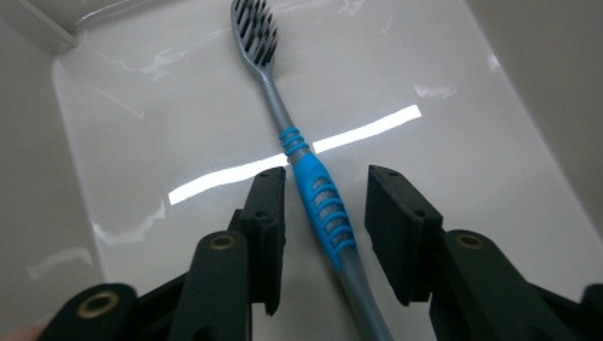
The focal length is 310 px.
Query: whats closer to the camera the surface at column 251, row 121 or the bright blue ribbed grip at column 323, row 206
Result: bright blue ribbed grip at column 323, row 206
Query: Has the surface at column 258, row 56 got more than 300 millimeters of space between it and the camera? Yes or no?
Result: No
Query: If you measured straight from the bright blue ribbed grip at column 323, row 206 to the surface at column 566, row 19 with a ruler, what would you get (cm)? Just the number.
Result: 9.7
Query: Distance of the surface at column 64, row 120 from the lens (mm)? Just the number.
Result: 124
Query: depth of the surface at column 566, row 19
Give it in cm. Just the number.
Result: 9.7
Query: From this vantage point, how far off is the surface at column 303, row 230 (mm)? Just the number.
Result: 115
